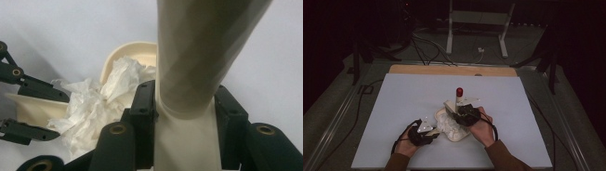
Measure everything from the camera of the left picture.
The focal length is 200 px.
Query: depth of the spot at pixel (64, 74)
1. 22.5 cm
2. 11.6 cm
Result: 1.
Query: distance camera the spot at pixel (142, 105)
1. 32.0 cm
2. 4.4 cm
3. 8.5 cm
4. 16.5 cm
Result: 3.
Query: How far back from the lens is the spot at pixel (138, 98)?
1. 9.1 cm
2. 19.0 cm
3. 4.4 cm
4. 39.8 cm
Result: 1.
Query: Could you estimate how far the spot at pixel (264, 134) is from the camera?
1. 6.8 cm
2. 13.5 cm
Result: 1.
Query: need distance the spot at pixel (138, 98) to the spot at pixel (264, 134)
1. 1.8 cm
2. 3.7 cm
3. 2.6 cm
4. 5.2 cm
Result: 4.
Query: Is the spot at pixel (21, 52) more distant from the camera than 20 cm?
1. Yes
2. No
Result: 1.
